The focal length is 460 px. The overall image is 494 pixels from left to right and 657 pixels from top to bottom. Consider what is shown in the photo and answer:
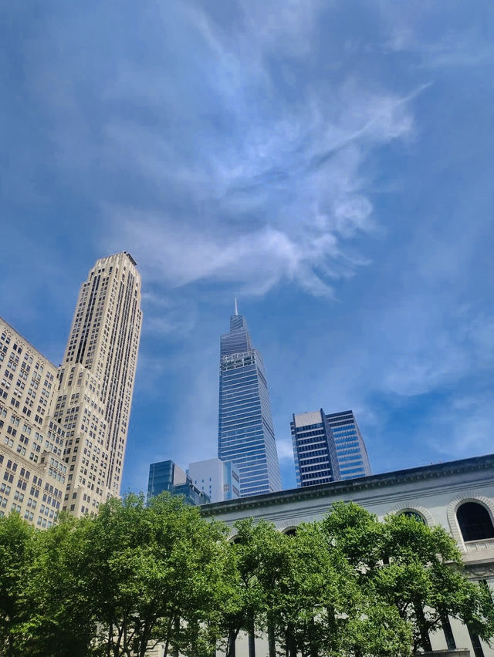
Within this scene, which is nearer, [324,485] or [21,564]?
[21,564]

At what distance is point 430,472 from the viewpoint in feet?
129

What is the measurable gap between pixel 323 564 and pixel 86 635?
16078mm

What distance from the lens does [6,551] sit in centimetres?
3139

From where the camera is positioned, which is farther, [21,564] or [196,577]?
[21,564]

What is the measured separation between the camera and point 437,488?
3909cm

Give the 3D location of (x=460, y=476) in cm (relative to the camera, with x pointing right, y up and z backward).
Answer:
(1798, -1245, -3884)

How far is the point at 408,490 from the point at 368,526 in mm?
8887

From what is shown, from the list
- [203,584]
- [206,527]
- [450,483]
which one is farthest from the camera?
[450,483]

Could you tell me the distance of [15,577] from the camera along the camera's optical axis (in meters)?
30.9

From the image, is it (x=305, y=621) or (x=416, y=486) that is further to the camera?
(x=416, y=486)

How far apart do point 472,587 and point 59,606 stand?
25195mm

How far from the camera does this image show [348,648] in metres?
26.5

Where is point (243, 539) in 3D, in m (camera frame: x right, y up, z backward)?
(-0.25, -15.43, -33.69)

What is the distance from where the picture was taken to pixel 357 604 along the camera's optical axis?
27.4 m

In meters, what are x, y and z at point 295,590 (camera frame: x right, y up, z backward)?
(2.97, -16.15, -28.41)

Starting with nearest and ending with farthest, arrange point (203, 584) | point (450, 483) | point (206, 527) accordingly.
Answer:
1. point (203, 584)
2. point (206, 527)
3. point (450, 483)

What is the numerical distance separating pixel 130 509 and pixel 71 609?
6428 millimetres

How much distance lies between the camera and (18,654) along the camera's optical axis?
28.9 metres

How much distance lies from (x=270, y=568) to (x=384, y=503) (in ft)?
47.2

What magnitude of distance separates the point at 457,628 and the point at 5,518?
3487 centimetres

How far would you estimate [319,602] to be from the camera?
27047mm

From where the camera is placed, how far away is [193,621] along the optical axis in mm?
27062
